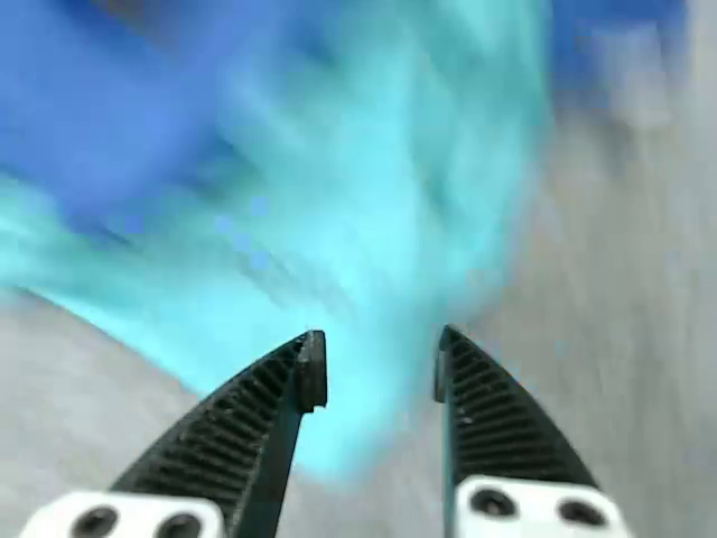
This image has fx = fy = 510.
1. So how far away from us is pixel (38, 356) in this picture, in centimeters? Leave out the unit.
20
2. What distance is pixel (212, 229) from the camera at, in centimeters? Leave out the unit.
19
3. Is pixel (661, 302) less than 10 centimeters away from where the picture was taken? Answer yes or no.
No.
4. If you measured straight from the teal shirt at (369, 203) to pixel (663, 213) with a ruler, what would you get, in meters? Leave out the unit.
0.12
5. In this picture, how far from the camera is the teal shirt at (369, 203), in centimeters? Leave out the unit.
20
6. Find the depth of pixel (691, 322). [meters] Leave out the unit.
0.20
